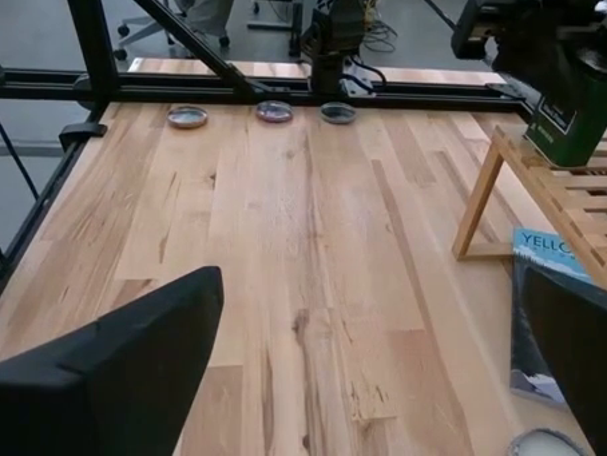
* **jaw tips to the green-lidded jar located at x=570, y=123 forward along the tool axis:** 24.8 centimetres.
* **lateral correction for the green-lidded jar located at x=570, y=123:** Right.
